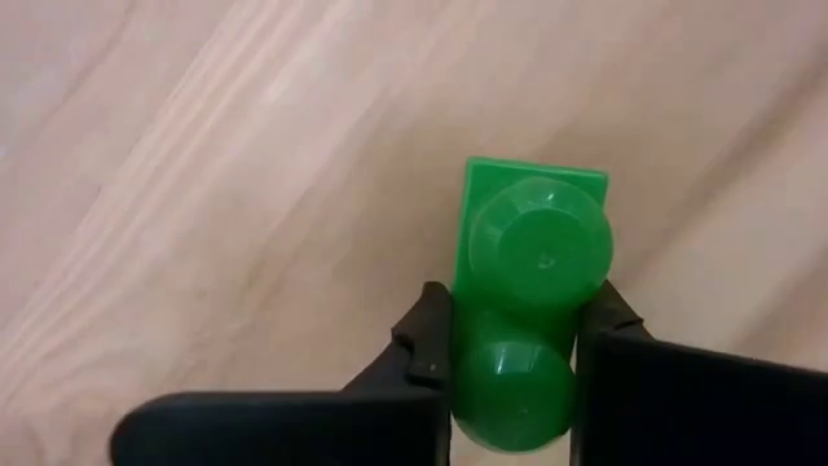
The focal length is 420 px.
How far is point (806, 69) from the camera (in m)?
0.123
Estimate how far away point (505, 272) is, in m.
0.087
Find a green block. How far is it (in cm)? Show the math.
Location: (536, 234)
Edges: (455, 299), (577, 313)
Size in the image = sqrt((577 - 455)**2 + (313 - 299)**2) = 123 px
Actual size ~ 2.7 cm
Distance = focal length * actual size / size in the image = 420 * 2.7 / 123 = 9.2 cm
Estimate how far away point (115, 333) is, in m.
0.130
